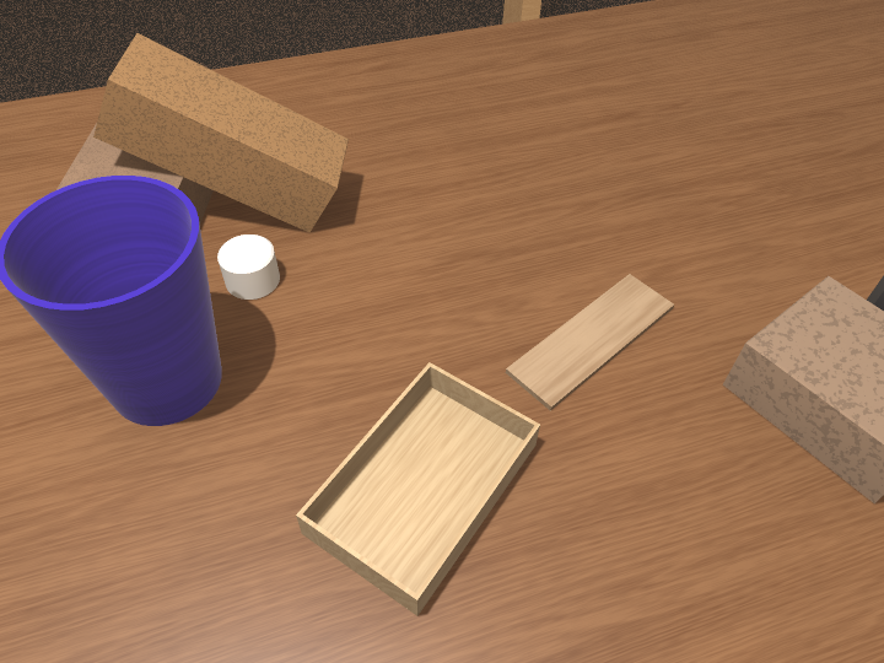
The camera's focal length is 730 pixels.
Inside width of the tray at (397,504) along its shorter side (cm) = 5.8
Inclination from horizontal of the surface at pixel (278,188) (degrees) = 90
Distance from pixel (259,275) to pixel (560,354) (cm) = 16.5
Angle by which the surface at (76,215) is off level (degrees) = 83
